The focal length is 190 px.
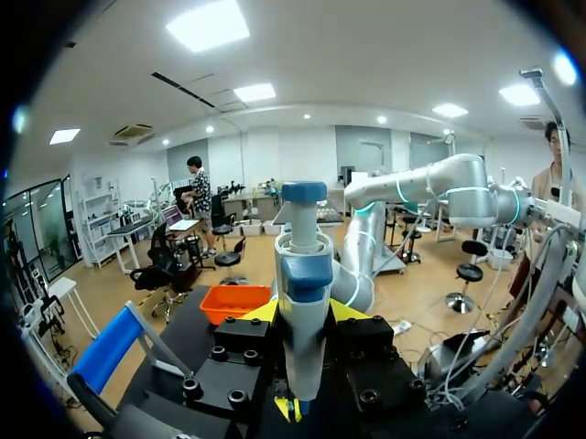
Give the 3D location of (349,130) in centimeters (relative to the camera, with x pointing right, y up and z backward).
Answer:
(133.4, 276.4, -485.1)

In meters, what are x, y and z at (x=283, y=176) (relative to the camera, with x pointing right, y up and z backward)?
(-0.495, 1.422, -5.108)

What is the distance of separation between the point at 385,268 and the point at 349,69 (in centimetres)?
266.2

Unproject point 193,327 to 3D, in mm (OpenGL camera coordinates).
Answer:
(-401, -369, -572)

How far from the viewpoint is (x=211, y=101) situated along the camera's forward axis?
2.485 meters

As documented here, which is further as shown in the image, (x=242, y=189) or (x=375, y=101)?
(x=242, y=189)

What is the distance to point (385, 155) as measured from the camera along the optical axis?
199.13 inches

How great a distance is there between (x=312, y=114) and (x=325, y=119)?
1.915ft

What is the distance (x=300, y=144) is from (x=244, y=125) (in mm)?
1608

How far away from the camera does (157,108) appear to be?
2.018 m

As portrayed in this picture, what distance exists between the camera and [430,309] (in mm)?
1500

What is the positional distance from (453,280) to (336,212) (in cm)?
179.9

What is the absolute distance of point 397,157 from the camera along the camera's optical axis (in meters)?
5.057

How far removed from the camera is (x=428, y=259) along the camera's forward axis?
2477mm

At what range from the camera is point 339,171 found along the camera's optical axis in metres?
5.157

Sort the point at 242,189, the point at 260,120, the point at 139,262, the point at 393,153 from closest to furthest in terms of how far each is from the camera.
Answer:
the point at 139,262 → the point at 260,120 → the point at 242,189 → the point at 393,153

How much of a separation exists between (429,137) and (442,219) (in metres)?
2.910

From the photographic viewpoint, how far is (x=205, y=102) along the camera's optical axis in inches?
97.75

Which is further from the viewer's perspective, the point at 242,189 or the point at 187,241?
the point at 242,189

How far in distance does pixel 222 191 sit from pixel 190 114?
2.204 m

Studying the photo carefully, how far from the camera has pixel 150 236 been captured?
3.990 m

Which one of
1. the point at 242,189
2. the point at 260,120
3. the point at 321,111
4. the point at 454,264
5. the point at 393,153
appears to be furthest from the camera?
the point at 393,153
